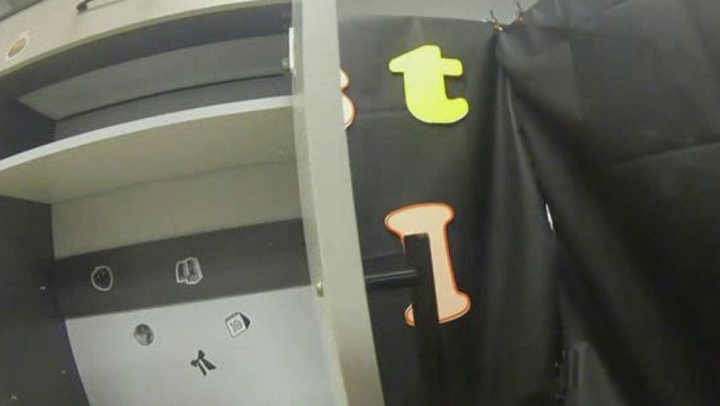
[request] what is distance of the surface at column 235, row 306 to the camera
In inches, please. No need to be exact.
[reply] 25 inches
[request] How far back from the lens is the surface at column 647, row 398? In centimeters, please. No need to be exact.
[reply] 68 centimeters
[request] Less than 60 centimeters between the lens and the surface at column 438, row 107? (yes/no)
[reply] no
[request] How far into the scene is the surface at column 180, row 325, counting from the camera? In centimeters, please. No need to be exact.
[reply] 61 centimeters
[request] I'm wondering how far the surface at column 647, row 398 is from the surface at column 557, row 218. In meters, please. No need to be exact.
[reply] 0.56 meters
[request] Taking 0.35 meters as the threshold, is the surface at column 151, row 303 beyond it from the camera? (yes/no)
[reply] yes
